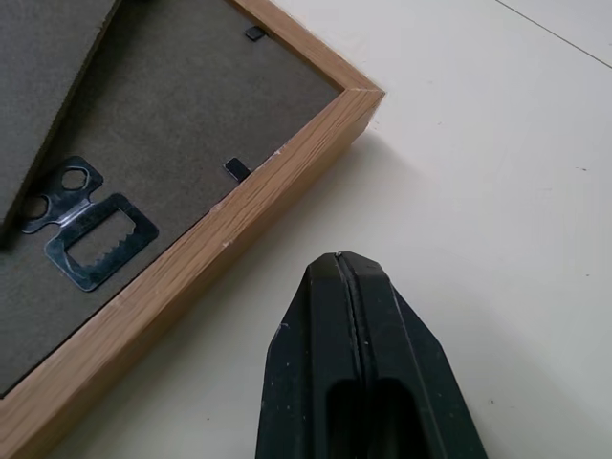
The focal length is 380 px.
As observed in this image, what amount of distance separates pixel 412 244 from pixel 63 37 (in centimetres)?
12.7

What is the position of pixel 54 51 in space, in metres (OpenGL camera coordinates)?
(-0.073, 0.053, -0.111)

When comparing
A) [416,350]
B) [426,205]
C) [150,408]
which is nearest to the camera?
[416,350]

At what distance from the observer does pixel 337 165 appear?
13.6 cm

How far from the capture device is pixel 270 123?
0.12 metres

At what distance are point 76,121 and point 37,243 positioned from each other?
3.8 cm

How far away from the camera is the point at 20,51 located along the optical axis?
110mm

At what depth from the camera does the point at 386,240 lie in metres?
0.12

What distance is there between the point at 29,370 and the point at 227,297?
1.95 inches

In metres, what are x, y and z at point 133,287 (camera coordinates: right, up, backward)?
(-0.038, -0.013, -0.086)

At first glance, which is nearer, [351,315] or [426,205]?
[351,315]

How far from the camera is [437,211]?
131 millimetres

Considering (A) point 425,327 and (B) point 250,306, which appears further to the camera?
(B) point 250,306

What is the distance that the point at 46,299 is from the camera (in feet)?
0.28

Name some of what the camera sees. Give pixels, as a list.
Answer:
- sawtooth hanger (96,247)

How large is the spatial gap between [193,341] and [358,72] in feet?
0.33

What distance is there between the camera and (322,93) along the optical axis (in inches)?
4.83

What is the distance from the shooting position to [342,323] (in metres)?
0.06
